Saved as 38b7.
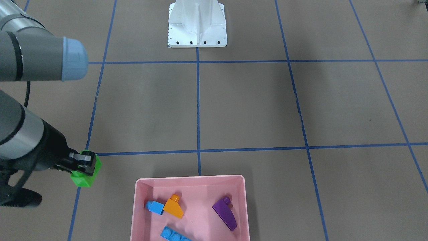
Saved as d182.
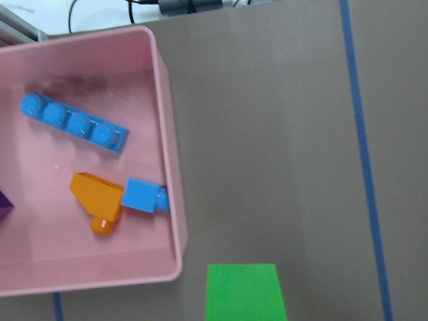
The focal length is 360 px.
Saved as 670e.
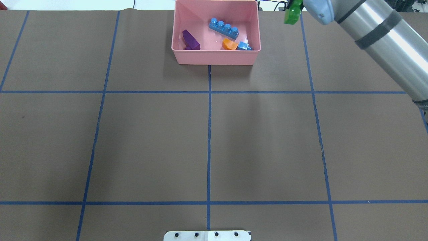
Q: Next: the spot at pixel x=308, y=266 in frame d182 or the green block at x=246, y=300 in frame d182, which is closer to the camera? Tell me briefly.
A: Going with the green block at x=246, y=300 in frame d182.
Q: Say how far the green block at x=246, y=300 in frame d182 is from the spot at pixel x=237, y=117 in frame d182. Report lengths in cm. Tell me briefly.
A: approx 30.5 cm
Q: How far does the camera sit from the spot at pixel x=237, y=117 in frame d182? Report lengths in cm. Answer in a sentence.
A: Its depth is about 43.2 cm.
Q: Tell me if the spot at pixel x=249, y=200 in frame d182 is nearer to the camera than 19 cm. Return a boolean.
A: false
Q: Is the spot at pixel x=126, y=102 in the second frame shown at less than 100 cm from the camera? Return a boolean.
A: true
